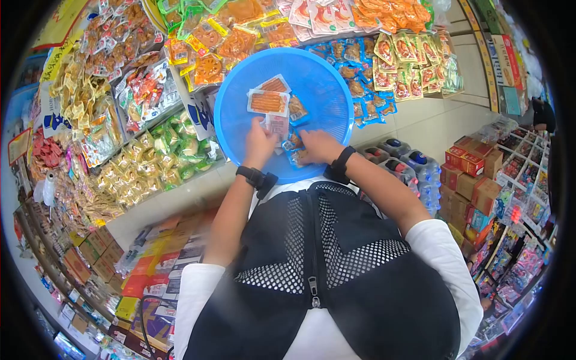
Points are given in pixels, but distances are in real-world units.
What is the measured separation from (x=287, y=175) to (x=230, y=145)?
19.0cm

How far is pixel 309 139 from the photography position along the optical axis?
462 mm

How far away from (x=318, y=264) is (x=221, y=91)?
1.427ft

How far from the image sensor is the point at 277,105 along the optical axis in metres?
0.512

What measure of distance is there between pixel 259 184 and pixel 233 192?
68 millimetres

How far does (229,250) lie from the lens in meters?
0.342

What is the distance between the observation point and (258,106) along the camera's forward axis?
1.680 ft

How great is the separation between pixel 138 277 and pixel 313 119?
4.681 feet

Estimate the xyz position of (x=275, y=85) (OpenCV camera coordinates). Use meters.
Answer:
(-0.018, -0.273, 0.496)

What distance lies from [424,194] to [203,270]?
3.988ft

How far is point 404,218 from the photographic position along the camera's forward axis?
307 millimetres

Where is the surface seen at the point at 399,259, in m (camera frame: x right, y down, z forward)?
(0.165, 0.114, 0.202)

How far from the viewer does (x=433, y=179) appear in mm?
850

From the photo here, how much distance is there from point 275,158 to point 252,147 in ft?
0.494

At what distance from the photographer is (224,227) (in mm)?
370

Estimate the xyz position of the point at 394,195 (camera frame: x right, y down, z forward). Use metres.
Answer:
(0.226, 0.035, 0.317)

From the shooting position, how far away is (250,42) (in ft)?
1.165

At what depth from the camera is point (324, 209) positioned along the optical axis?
0.313m
